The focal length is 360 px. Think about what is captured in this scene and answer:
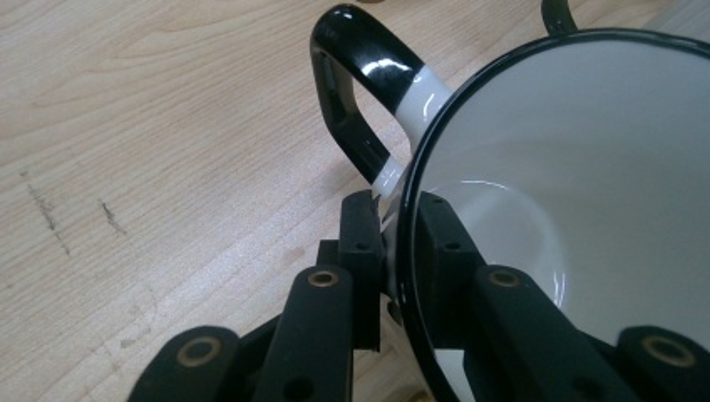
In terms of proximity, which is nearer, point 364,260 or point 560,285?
point 364,260

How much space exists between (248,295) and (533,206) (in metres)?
0.12

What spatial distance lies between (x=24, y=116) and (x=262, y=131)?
0.340 feet

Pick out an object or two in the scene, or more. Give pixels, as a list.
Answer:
- handle [370,56]

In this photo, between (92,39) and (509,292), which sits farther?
(92,39)

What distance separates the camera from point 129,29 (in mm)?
169

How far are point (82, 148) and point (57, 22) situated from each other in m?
0.06

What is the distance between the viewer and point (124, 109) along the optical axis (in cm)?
16.1

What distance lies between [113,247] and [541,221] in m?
0.17

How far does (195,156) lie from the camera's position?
0.520 ft

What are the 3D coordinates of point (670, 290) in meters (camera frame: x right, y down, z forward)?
(0.097, 0.028, 0.111)

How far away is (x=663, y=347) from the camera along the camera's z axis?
0.06 m

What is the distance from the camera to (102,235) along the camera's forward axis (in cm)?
15.0

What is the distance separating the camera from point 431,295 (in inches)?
3.06

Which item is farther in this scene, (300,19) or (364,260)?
(300,19)

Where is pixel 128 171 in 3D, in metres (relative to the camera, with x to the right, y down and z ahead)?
(-0.098, -0.012, 0.156)

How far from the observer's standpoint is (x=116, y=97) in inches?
6.37

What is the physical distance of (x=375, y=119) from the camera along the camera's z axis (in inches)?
6.53
